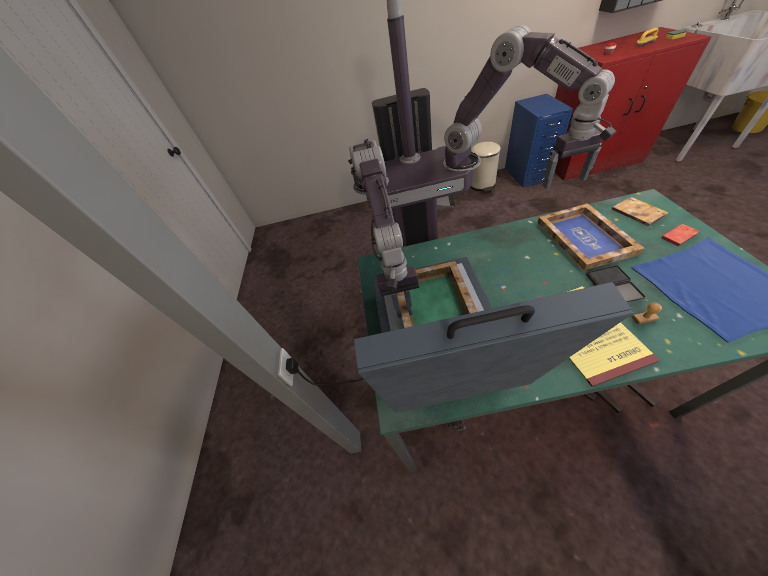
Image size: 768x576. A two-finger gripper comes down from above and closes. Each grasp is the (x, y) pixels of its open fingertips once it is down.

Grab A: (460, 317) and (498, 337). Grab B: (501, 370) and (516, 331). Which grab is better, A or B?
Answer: A

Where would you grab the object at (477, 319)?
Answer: [[492, 349], [497, 301]]

